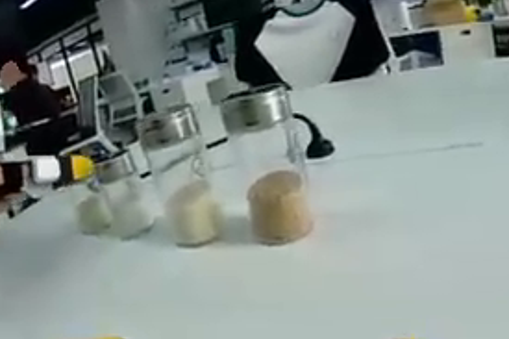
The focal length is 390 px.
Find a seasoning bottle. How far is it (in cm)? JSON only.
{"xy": [256, 115], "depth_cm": 29.3}
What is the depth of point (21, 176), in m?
0.339
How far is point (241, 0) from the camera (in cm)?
366.0
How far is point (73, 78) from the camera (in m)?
5.906
